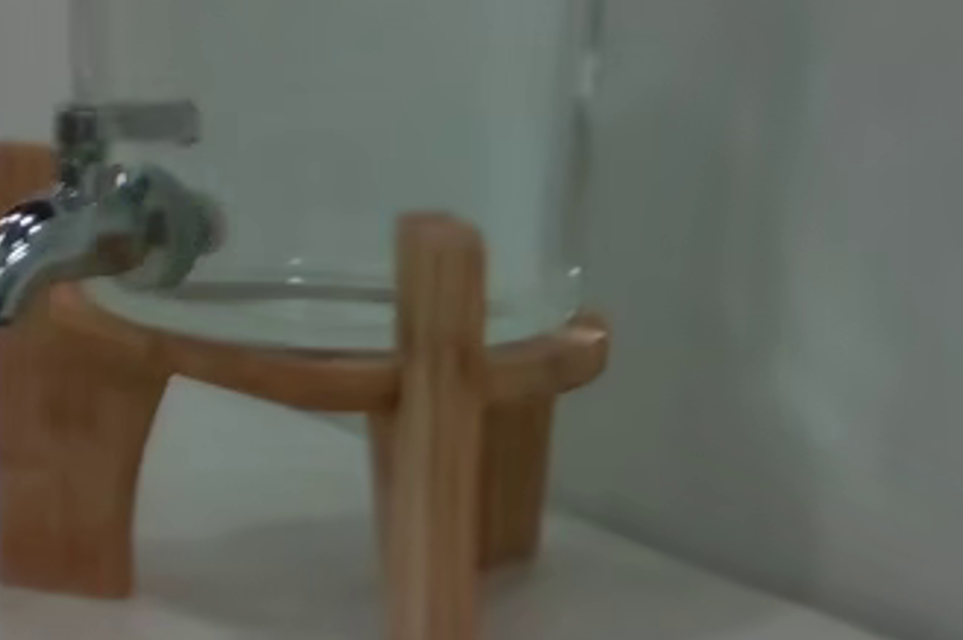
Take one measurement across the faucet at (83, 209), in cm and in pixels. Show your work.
Actual span ≈ 4.3 cm
Edges: (62, 109), (98, 278)
Span in the image = √((98 − 62)² + (278 − 109)²) = 173 px
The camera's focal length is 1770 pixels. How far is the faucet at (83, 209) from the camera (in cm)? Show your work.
Distance = focal length × actual span ÷ span in the image = 1770 × 4.3 ÷ 173 = 44.0 cm
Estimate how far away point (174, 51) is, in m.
0.46
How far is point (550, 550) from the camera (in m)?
0.64
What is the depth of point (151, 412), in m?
0.56
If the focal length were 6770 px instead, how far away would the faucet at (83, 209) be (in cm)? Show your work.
Distance = focal length × actual span ÷ span in the image = 6770 × 4.3 ÷ 173 = 168.3 cm
